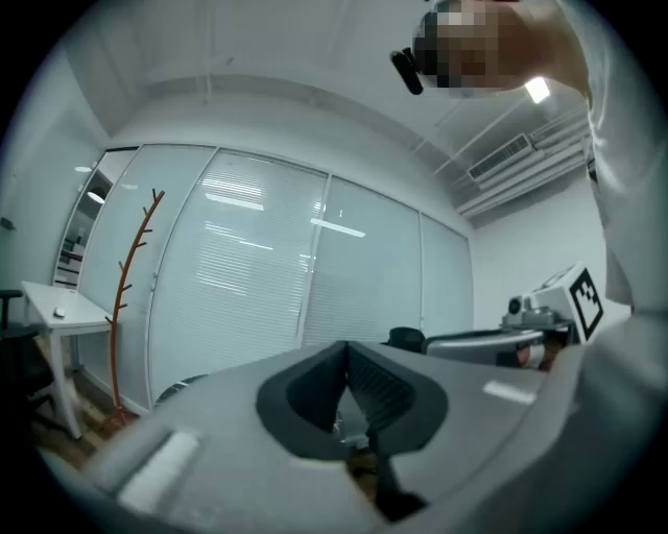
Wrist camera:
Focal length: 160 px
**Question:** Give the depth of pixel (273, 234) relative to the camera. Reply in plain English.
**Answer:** Around 3.9 feet.

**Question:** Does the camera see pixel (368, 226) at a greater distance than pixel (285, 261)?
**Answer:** Yes.

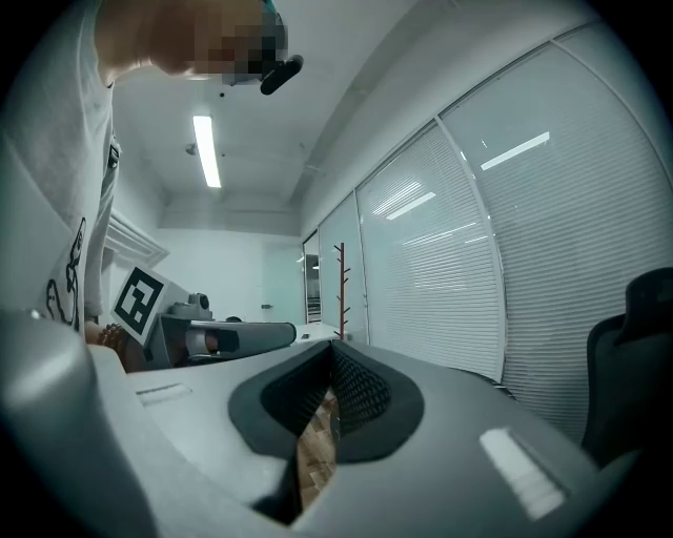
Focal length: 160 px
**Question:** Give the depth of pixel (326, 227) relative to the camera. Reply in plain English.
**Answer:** Around 8.6 feet.

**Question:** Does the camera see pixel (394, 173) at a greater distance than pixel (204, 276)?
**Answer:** No.

